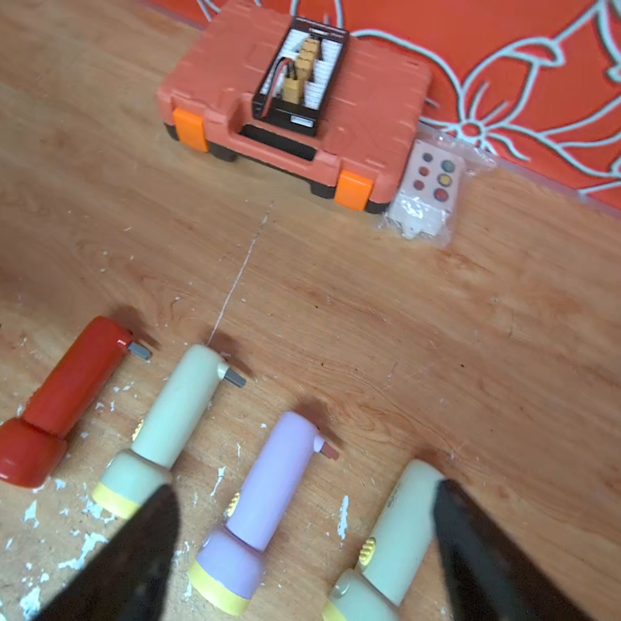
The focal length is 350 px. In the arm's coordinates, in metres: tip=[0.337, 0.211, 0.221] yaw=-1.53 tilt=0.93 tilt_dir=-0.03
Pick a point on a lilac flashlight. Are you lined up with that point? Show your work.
Lilac flashlight: pixel (267, 499)
Spot straight below the gripper: (285, 492)
Gap right in the image ≈ -0.012 m
Gap up in the image ≈ -0.004 m
Image right, in the arm's axes = (cos(yaw), sin(yaw)) = (cos(-1.53), sin(-1.53)) = (0.041, -0.999)
Image up, in the arm's axes = (-sin(yaw), cos(yaw)) = (0.999, 0.041)
Move = gap right · image right + gap up · image up = -0.012 · (0.041, -0.999) + (-0.004) · (0.999, 0.041) = (-0.004, 0.012) m
Target = tip + move = (0.337, 0.211) + (-0.004, 0.012) = (0.333, 0.223) m
Distance to move = √((-0.004)² + 0.012²) = 0.013 m
Lined up (within 0.02 m)? 0.013 < 0.02, so yes
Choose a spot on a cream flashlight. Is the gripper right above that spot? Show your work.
Cream flashlight: pixel (401, 526)
Spot straight below the gripper: (285, 492)
Gap right in the image ≈ 0.084 m
Gap up in the image ≈ -0.019 m
Image right, in the arm's axes = (cos(yaw), sin(yaw)) = (cos(-1.53), sin(-1.53)) = (0.041, -0.999)
Image up, in the arm's axes = (-sin(yaw), cos(yaw)) = (0.999, 0.041)
Move = gap right · image right + gap up · image up = 0.084 · (0.041, -0.999) + (-0.019) · (0.999, 0.041) = (-0.016, -0.085) m
Target = tip + move = (0.337, 0.211) + (-0.016, -0.085) = (0.321, 0.126) m
Distance to move = √((-0.016)² + (-0.085)²) = 0.086 m
Lined up (within 0.02 m)? 0.086 ≥ 0.02, so no
